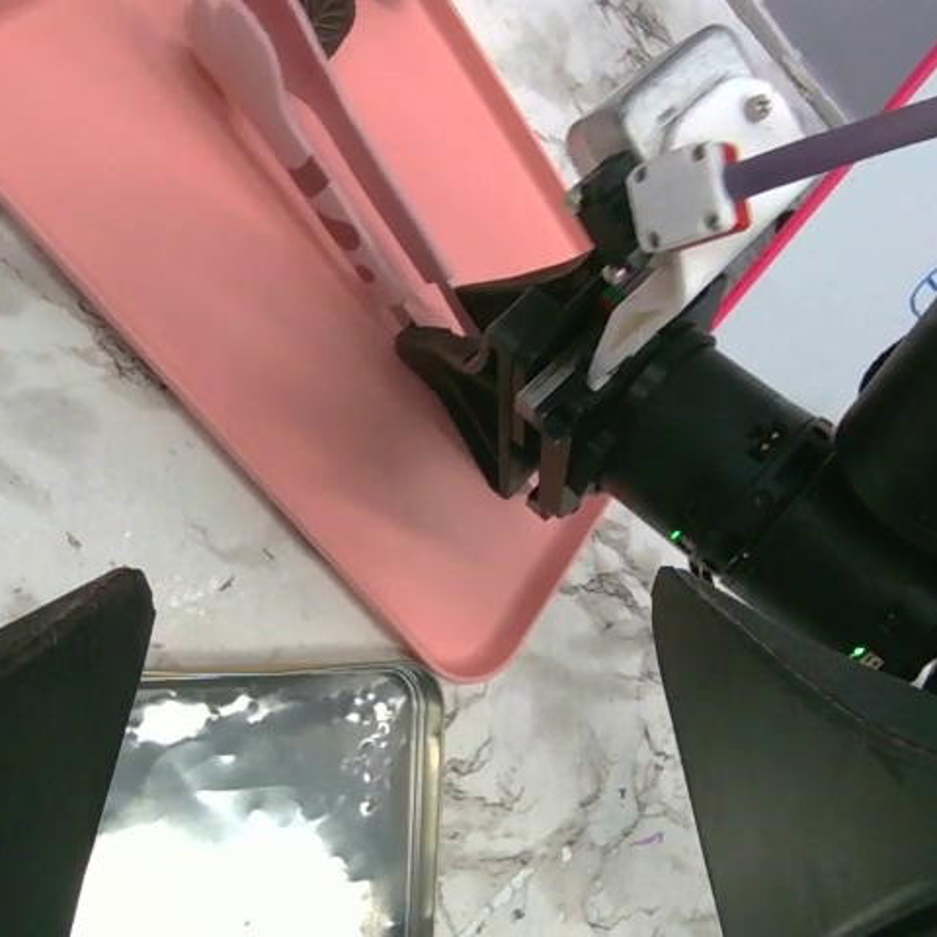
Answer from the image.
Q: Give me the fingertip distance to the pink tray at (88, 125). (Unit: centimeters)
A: approximately 22.2 centimetres
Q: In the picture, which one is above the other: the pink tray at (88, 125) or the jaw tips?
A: the pink tray at (88, 125)
